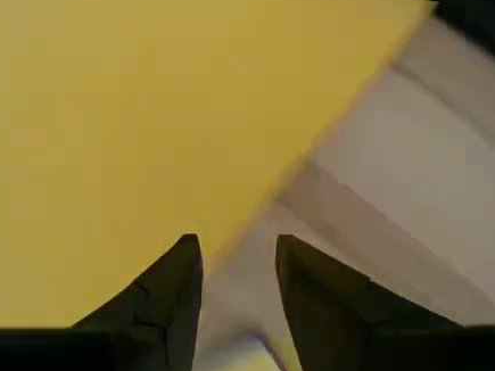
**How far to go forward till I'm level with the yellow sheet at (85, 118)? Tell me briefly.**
Around 4.0 inches to go.

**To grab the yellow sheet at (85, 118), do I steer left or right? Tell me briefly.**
Left, I think.

